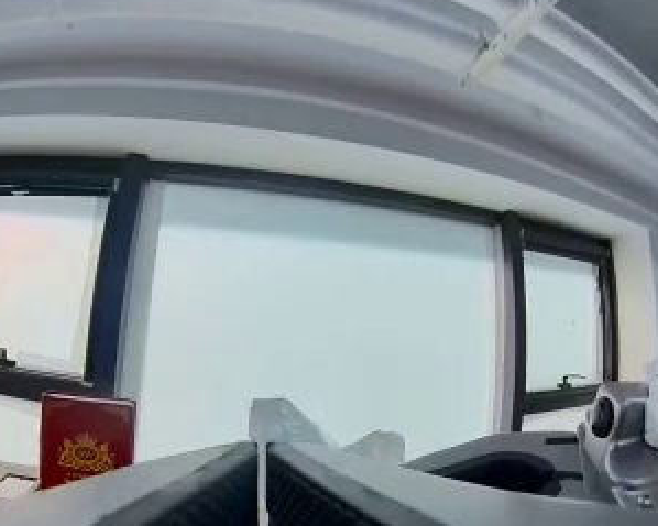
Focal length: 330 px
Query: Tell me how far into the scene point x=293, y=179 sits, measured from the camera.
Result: I'd say 4.2 feet.
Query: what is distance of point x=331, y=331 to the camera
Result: Maybe 4.1 feet.
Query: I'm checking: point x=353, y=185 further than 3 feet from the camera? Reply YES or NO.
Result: YES.
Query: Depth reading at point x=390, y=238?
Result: About 4.6 feet.
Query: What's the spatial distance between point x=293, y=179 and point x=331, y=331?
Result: Looks like 2.0 feet.
